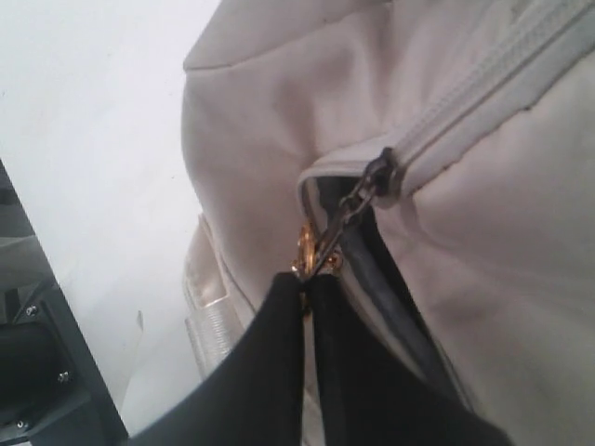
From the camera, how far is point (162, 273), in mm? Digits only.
386
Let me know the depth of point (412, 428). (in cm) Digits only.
6.2
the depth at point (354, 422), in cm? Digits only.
6.4
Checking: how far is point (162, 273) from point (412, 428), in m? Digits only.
0.349
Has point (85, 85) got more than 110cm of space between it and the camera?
Nope
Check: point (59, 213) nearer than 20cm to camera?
Nope
